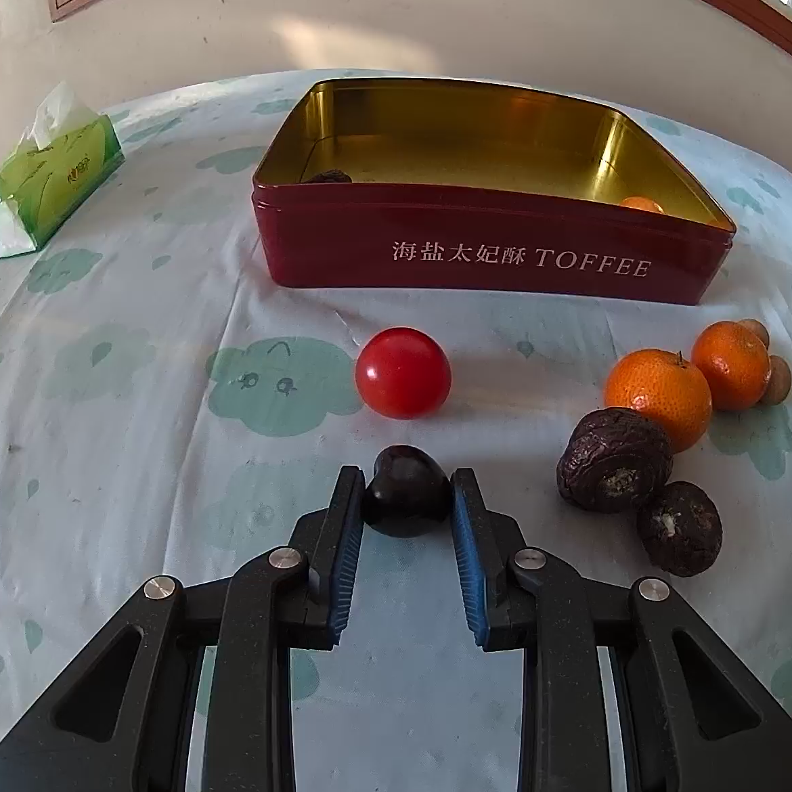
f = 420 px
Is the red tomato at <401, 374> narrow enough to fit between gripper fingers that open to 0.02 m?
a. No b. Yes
a
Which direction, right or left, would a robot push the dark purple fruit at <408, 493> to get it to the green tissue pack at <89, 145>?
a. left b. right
a
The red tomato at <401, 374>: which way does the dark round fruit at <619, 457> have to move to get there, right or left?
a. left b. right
a
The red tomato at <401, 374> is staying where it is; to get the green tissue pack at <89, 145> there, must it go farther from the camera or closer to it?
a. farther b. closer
b
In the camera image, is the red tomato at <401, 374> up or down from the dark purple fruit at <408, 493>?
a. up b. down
a
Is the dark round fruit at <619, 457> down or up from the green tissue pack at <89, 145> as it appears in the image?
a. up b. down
b
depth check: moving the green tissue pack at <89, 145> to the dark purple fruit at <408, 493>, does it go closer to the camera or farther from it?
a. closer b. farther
a
